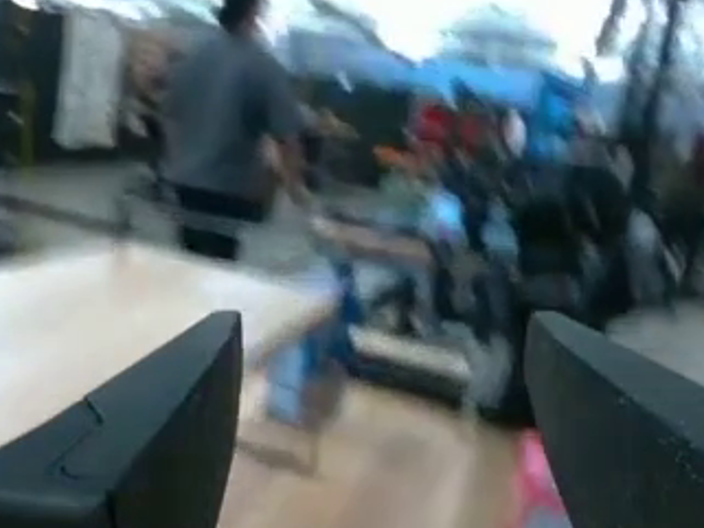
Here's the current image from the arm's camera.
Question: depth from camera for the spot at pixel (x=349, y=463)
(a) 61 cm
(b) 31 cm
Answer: (a)

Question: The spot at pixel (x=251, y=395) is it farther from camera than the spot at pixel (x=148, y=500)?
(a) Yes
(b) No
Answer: (a)

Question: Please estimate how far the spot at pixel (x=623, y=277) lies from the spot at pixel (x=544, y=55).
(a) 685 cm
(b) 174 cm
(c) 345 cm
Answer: (c)

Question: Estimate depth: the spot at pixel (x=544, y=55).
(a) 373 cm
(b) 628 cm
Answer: (a)

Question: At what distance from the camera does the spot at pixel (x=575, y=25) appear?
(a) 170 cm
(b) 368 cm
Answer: (b)

